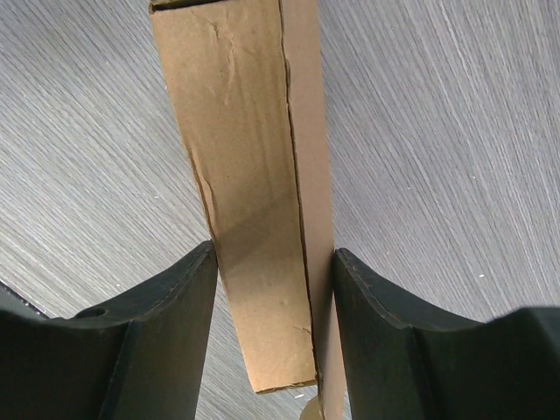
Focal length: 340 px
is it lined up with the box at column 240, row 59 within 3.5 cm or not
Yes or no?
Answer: No.
